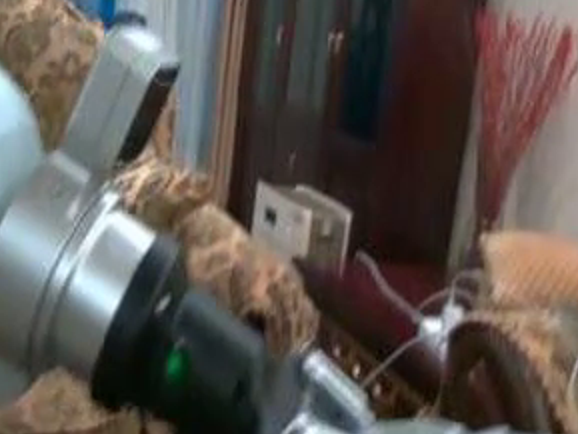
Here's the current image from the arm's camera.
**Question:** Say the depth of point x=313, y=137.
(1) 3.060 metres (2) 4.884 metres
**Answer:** 1

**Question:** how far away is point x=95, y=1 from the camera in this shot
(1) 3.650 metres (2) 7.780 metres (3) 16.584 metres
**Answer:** 1

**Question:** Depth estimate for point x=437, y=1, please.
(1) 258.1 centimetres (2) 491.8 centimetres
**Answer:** 1

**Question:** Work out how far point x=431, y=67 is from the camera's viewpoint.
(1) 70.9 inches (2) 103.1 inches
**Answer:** 2

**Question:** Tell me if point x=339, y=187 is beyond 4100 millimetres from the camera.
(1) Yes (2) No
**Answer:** 2

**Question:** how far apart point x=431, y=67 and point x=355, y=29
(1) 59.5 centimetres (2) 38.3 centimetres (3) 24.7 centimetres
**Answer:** 2

